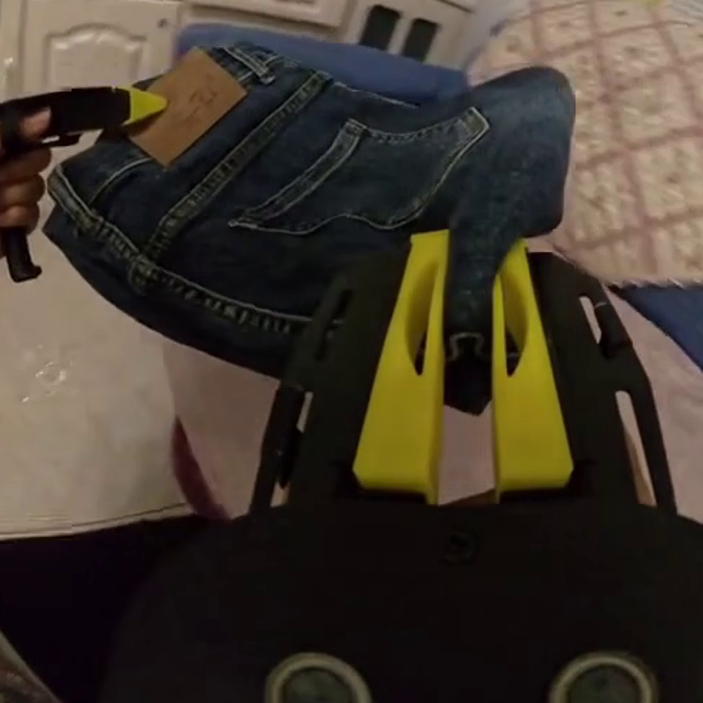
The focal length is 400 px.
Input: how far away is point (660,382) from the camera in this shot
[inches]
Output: 25.2
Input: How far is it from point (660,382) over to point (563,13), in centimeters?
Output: 109.0
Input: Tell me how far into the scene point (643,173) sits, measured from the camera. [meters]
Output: 0.642
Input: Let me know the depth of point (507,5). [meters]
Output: 1.187
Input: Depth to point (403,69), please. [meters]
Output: 1.117
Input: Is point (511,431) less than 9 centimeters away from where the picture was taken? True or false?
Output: True.
